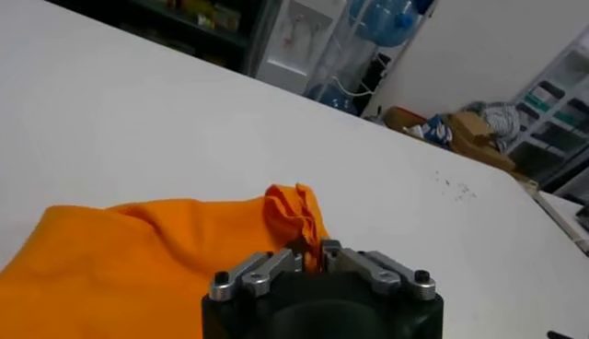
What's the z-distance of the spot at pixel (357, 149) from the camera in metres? 0.57
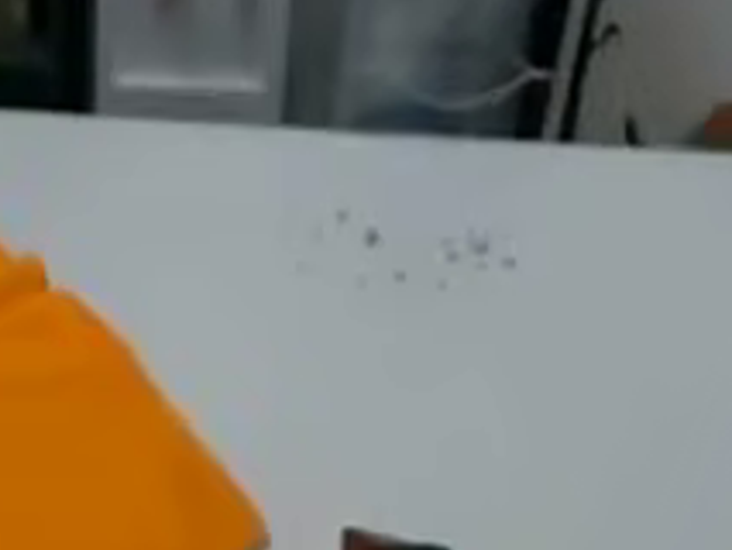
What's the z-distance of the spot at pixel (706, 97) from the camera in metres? 2.30
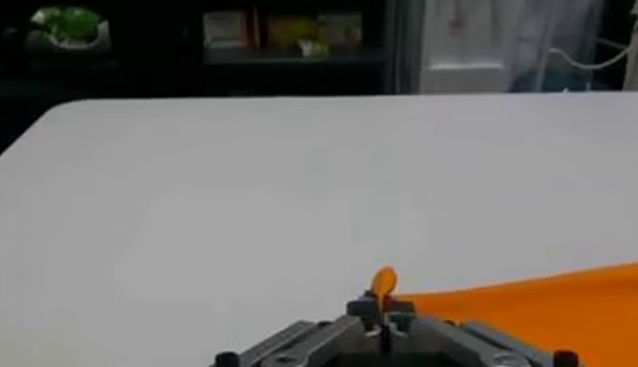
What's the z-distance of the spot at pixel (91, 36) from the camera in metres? 1.55
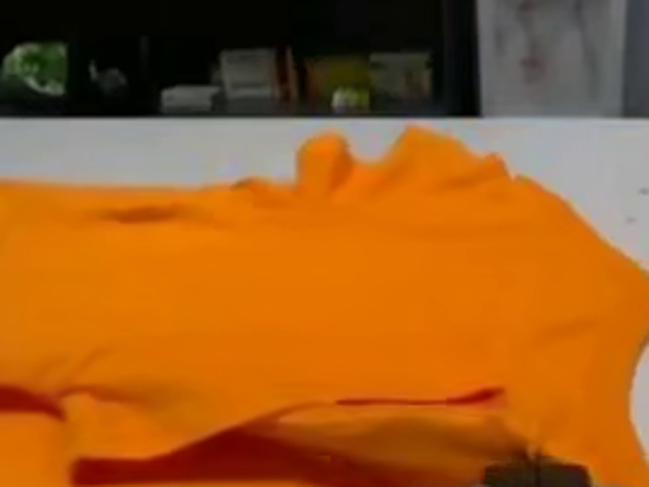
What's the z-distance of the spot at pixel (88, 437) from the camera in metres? 0.31
